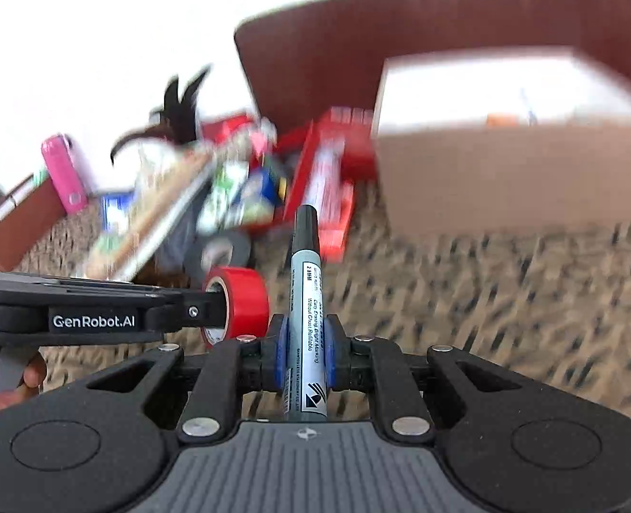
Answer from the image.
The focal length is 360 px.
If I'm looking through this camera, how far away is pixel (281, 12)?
Pixel (281, 12) appears at a camera distance of 44.4 centimeters.
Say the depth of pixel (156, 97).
The estimated depth of pixel (156, 97) from the camera is 58.2 centimeters.
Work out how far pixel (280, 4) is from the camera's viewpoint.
The camera is separated from pixel (280, 4) by 44.7 centimeters.
